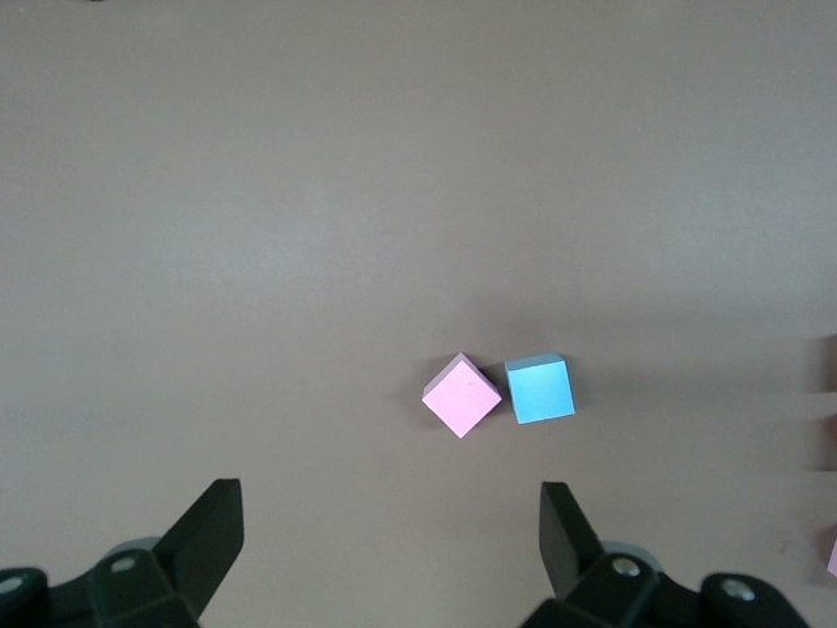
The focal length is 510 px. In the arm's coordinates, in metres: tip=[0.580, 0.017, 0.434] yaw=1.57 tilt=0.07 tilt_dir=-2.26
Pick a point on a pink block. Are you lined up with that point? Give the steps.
Pink block: at (461, 395)
Spot straight below the gripper: (435, 355)
Error right in the image ≈ 0.028 m
Error up in the image ≈ -0.037 m
Image right, in the arm's axes = (cos(yaw), sin(yaw)) = (cos(1.57), sin(1.57)) = (0.001, 1.000)
Image up, in the arm's axes = (-sin(yaw), cos(yaw)) = (-1.000, 0.001)
Move = error right · image right + error up · image up = 0.028 · (0.001, 1.000) + (-0.037) · (-1.000, 0.001) = (0.037, 0.028) m
Goal = tip + move = (0.580, 0.017) + (0.037, 0.028) = (0.617, 0.045) m
Length of the move = √(0.037² + 0.028²) = 0.046 m
Lined up (within 0.02 m)? 0.046 ≥ 0.02, so no
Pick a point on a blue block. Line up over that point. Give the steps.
Blue block: at (539, 378)
Spot straight below the gripper: (435, 355)
Error right in the image ≈ 0.112 m
Error up in the image ≈ -0.020 m
Image right, in the arm's axes = (cos(yaw), sin(yaw)) = (cos(1.57), sin(1.57)) = (0.001, 1.000)
Image up, in the arm's axes = (-sin(yaw), cos(yaw)) = (-1.000, 0.001)
Move = error right · image right + error up · image up = 0.112 · (0.001, 1.000) + (-0.020) · (-1.000, 0.001) = (0.020, 0.112) m
Goal = tip + move = (0.580, 0.017) + (0.020, 0.112) = (0.600, 0.129) m
Length of the move = √(0.020² + 0.112²) = 0.114 m
Already lined up (within 0.02 m)? 0.114 ≥ 0.02, so no
